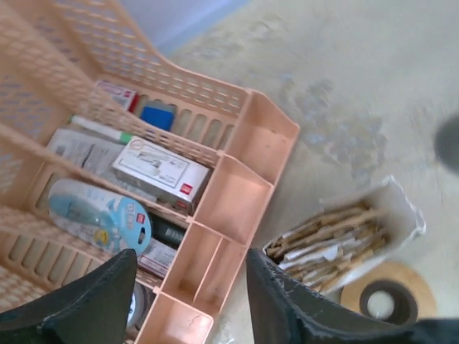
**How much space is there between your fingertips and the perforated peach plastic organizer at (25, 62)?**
12.7 inches from the fingertips.

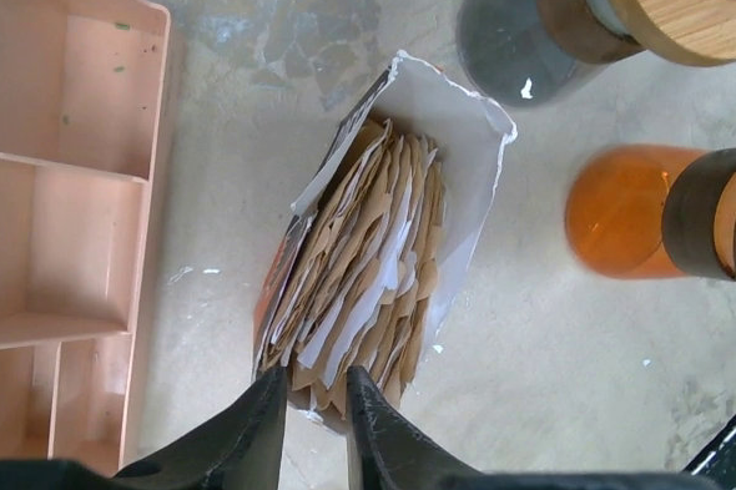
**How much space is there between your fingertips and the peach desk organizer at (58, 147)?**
8.7 inches from the fingertips.

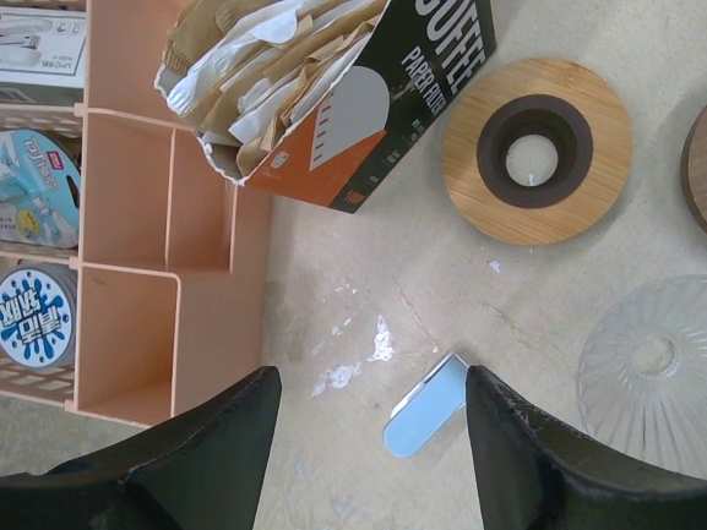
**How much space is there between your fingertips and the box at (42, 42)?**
12.4 inches from the fingertips.

